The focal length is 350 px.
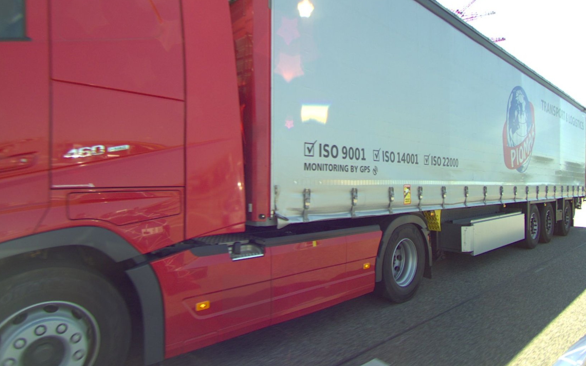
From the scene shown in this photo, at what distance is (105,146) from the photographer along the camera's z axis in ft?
7.24

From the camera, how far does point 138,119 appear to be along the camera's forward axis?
2.32 m

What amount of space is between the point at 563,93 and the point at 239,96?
10401 millimetres

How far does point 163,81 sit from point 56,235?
45.7 inches

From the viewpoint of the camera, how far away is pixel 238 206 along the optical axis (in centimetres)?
285

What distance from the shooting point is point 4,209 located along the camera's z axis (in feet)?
6.25

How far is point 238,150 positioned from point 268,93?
0.58 m

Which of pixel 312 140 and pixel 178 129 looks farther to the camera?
pixel 312 140

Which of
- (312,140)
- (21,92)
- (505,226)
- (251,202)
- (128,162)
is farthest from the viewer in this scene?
(505,226)

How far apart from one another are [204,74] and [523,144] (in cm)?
730

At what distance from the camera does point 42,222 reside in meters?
1.99

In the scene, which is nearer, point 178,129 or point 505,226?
point 178,129

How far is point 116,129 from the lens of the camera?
2234 mm

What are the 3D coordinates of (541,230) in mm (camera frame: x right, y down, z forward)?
(5985, 1109, 8605)

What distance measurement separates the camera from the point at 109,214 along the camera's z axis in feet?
7.25

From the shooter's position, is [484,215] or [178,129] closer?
[178,129]

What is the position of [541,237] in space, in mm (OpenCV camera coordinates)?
(5869, 1243, 8442)

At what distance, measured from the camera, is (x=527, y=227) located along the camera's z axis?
776 centimetres

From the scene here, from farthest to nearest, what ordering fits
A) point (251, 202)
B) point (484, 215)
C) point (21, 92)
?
point (484, 215)
point (251, 202)
point (21, 92)

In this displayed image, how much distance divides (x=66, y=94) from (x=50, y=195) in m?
0.58

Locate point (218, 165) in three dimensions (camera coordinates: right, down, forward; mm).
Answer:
(-580, -133, 2736)

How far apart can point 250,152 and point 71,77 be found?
1345mm

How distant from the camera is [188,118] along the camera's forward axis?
2.56 meters
